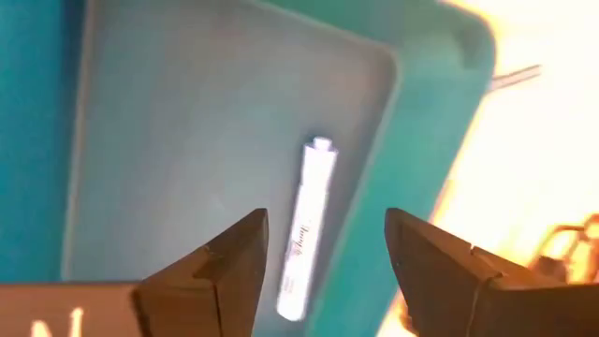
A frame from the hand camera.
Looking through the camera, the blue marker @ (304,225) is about 0.200 meters away.
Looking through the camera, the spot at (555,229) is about 0.236 meters away.
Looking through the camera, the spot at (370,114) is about 0.185 meters away.
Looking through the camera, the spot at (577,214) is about 0.234 meters away.
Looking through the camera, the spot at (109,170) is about 0.173 meters away.
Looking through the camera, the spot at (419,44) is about 0.157 meters away.
